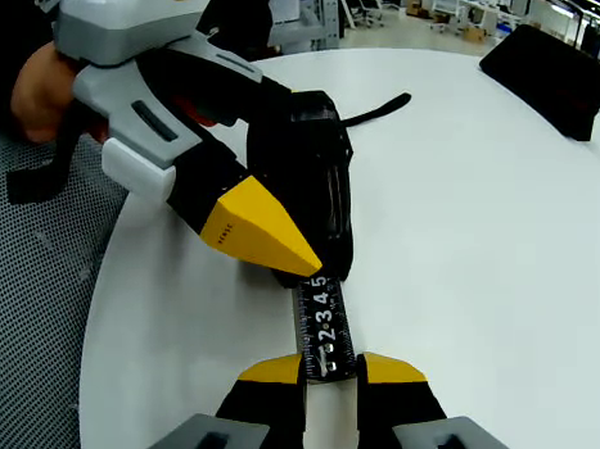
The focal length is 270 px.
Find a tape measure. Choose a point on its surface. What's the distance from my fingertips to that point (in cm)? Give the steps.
Where the fingertips would meet: pixel (342, 344), depth ≈ 12.5 cm
Tape measure: pixel (325, 343), depth ≈ 11.0 cm
Ahead = object depth − fingertip depth = 11.0 − 12.5 = -1.5 cm
Right of the fingertips ≈ -0.8 cm
Down from the fingertips ≈ -0.8 cm
Total distance = √(ahead² + right² + down²) = √((-1.5)² + (-0.8)² + (-0.8)²) = 1.9 cm
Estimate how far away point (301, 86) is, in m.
0.329
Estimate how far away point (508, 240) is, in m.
0.164
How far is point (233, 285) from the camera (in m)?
0.157
